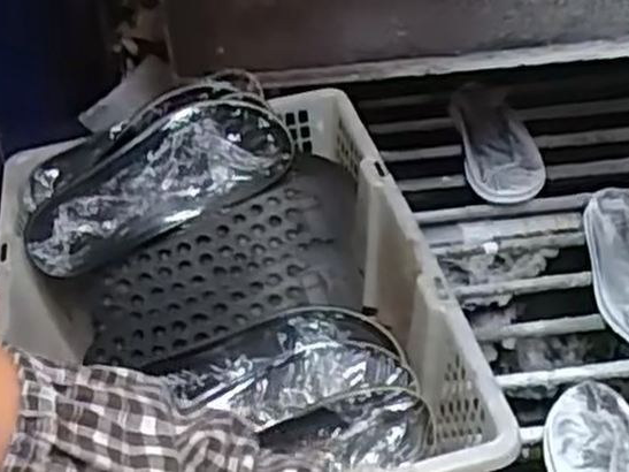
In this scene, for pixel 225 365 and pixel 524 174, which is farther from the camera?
pixel 524 174

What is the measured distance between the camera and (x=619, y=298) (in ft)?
2.987

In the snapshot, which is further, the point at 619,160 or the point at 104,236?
the point at 619,160

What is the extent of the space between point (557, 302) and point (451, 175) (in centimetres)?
22.6

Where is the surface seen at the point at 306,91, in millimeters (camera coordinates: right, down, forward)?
(-8, -149, 913)

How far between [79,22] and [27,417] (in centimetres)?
137.9

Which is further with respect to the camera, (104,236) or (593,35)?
(593,35)

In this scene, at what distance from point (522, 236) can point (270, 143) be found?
403 mm

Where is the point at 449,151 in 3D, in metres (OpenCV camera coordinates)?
(0.179, -0.113, 1.185)

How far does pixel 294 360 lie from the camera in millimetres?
707

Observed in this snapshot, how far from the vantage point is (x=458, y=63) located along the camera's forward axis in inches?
36.47

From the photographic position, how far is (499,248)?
1044mm

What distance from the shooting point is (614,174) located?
1158 mm

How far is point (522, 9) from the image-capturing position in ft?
3.007

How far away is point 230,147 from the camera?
786mm

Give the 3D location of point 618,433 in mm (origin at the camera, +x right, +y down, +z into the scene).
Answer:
(267, 174, 784)

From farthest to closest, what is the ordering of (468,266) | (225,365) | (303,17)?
(468,266), (303,17), (225,365)

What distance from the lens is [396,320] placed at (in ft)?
2.696

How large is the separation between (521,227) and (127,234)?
1.761ft

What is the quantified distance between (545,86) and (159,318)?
701 mm

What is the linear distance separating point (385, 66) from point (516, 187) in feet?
0.871

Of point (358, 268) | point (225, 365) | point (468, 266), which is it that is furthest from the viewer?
point (468, 266)

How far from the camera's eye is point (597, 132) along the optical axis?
1.196 m
